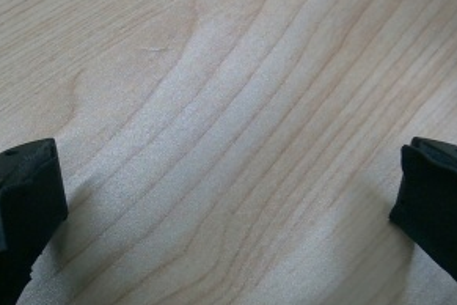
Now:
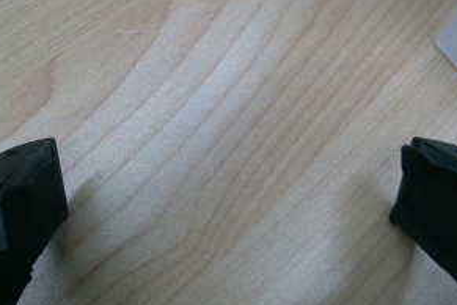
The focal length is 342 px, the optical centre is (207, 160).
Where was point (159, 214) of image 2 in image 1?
[186, 242]
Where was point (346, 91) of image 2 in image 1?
[378, 117]
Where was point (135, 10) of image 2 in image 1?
[161, 25]
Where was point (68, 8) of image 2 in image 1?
[92, 22]
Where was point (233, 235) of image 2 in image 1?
[262, 266]
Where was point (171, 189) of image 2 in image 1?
[198, 216]
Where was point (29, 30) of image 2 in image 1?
[51, 44]
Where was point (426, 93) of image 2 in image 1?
out of view
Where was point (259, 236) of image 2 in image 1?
[289, 268]
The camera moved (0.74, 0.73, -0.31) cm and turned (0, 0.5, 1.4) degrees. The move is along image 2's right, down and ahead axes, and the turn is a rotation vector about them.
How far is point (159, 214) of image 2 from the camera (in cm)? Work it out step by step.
Same point in image 1: (186, 242)
Lens distortion: small
Without the rotation = (186, 242) rotated by (0, -0.5, -1.4) degrees = (185, 243)
Shift in y = 243 - 214 = 29 px
Pixels from centre = 243 - 160 = 83 px
Depth = (focal length * move down - pixels from centre * move ahead) / shift = (342 * 0.73 - 83 * (-0.31)) / 29 = (249.66 - (-25.73)) / 29 = 275.39 / 29 = 9.5 cm
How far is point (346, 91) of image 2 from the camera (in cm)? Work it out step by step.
Same point in image 1: (378, 117)
Lens distortion: small
Without the rotation = (378, 117) rotated by (0, -0.5, -1.4) degrees = (373, 113)
Shift in x = 373 - 346 = 27 px
Pixels from centre = 373 - 207 = 166 px
Depth = (focal length * move right - pixels from centre * move ahead) / shift = (342 * 0.74 - 166 * (-0.31)) / 27 = (253.08 - (-51.46)) / 27 = 304.54 / 27 = 11.3 cm
